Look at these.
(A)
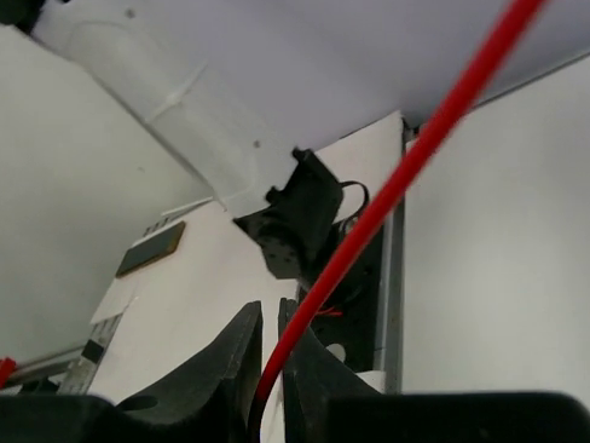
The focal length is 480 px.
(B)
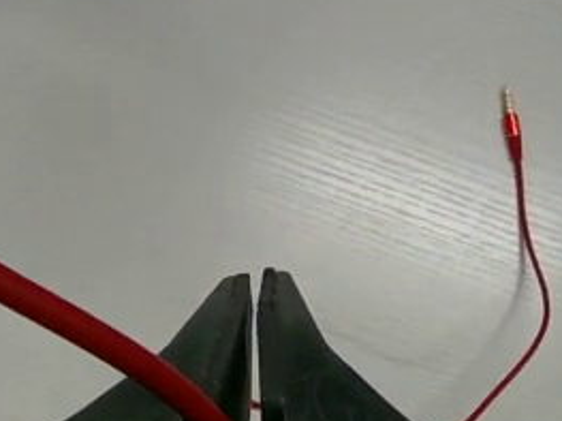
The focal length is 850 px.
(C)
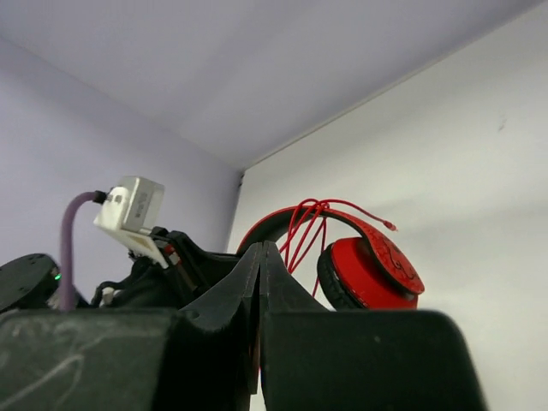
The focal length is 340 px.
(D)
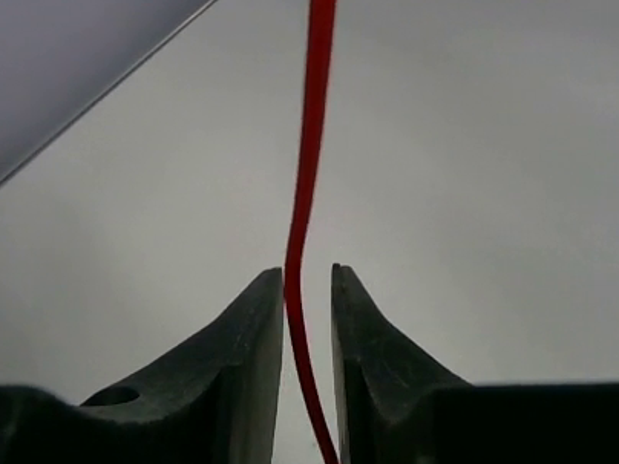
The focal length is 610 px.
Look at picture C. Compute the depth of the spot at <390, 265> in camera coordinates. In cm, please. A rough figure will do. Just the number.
26

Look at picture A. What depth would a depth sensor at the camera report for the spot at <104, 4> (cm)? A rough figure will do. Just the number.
30

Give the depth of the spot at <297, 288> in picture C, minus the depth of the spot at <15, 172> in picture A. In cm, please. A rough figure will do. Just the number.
-80

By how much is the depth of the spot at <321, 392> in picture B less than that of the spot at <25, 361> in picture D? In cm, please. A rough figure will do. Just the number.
38

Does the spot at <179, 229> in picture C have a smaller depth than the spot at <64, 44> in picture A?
no

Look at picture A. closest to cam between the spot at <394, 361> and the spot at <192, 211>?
spot at <394, 361>

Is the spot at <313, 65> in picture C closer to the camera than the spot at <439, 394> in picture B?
no

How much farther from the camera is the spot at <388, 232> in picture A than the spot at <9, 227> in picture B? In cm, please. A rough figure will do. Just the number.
8

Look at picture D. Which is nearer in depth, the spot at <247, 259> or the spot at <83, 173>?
spot at <247, 259>

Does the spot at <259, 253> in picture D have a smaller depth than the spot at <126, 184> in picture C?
no

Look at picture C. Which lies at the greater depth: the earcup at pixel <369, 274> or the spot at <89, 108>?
spot at <89, 108>

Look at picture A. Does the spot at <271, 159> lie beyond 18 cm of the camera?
yes

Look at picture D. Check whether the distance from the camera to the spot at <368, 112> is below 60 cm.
yes

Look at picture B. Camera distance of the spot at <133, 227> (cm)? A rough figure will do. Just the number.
41

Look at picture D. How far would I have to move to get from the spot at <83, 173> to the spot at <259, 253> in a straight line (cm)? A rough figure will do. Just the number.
23

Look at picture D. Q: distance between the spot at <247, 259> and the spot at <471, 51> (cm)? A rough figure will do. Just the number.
23

